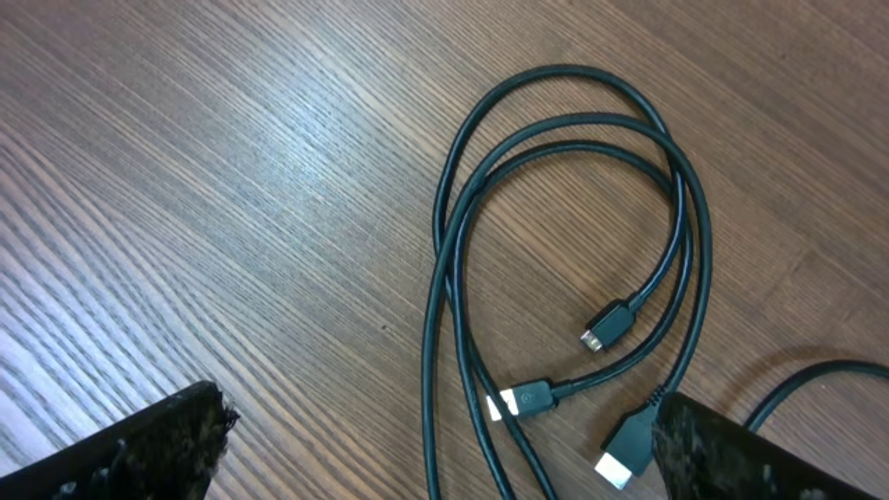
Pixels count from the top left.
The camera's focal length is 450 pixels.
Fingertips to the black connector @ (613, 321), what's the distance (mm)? The black connector @ (613, 321) is 144 mm away.
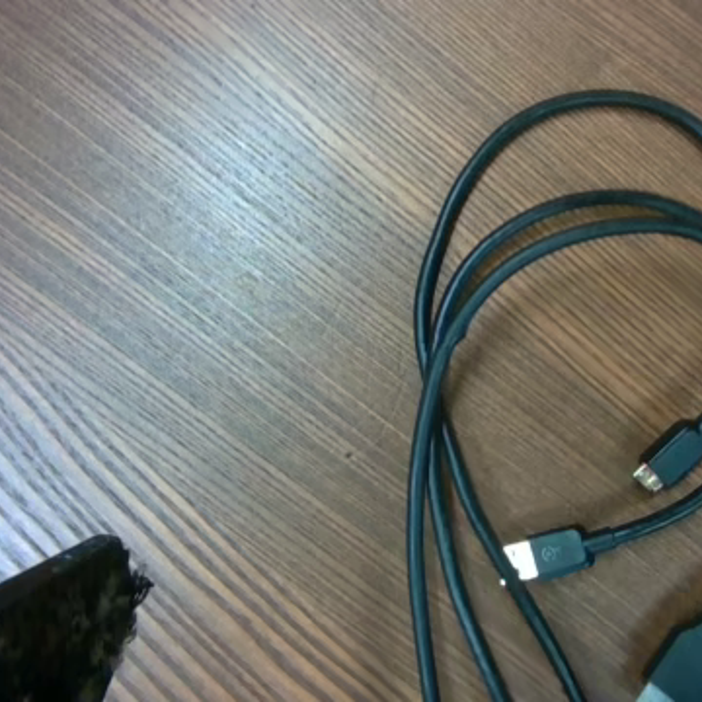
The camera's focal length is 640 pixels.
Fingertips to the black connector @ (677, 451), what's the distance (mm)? The black connector @ (677, 451) is 144 mm away.
